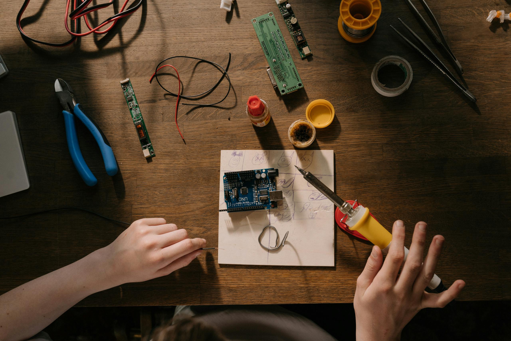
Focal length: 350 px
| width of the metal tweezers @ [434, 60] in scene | 0.4 inches. |
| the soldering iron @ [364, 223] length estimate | 8.4 inches. |
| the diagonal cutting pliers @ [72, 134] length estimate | 5.7 inches. |
